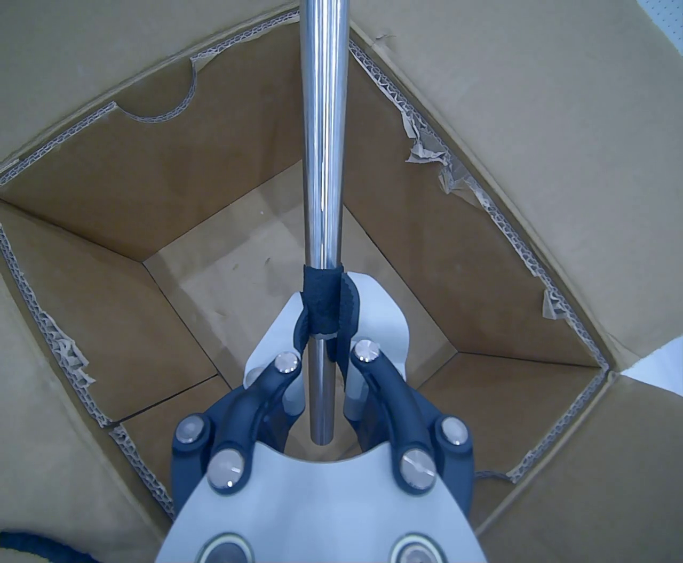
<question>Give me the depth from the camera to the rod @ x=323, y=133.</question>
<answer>86 mm.</answer>
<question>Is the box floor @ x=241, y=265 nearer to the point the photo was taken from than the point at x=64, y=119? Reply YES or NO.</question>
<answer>NO.</answer>
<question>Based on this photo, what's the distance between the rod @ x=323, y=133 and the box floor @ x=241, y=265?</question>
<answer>210 mm.</answer>
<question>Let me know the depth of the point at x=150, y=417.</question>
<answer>145 mm.</answer>
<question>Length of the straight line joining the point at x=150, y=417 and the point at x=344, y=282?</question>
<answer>136 mm.</answer>
